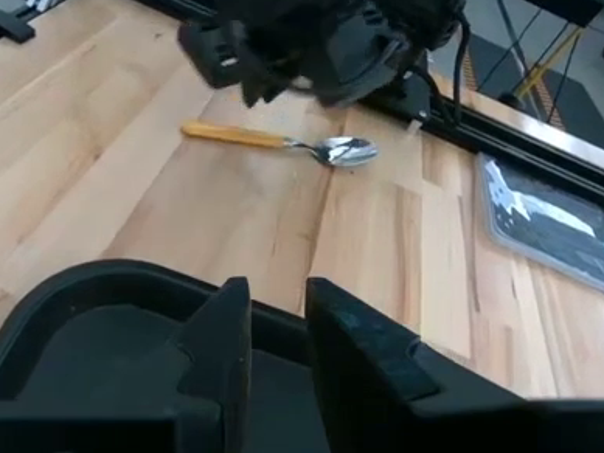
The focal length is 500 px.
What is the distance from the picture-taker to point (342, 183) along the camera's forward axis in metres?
0.480

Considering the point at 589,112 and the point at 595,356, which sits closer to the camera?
the point at 595,356

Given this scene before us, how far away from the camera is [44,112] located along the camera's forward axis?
38.5 centimetres

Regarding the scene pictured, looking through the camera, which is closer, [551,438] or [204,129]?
[551,438]

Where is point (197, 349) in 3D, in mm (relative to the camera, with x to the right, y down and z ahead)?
(-15, 18, 72)

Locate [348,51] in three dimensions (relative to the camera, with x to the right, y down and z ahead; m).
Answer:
(0.030, -0.118, 0.344)

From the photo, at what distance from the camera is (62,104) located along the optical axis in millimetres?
399

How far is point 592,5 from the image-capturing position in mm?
929

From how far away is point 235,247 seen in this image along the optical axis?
0.372 metres

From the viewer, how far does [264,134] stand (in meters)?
0.479

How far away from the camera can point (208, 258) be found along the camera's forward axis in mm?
354

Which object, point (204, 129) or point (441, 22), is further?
point (441, 22)

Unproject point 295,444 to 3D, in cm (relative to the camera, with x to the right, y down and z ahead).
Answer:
(-0.4, 12.2, 28.9)

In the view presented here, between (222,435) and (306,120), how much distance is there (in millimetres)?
482

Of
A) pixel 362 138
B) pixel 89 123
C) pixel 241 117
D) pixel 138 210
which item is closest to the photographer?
pixel 138 210

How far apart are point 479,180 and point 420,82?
0.453 feet

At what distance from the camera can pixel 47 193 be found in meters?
0.333

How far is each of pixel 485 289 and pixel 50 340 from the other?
35.1 cm

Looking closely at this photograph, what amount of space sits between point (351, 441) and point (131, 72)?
1.512 ft

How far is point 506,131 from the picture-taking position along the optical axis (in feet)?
2.157

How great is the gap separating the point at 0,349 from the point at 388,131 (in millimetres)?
458

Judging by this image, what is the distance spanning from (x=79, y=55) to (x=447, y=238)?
0.388m

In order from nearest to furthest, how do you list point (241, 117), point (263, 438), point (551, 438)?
1. point (551, 438)
2. point (263, 438)
3. point (241, 117)
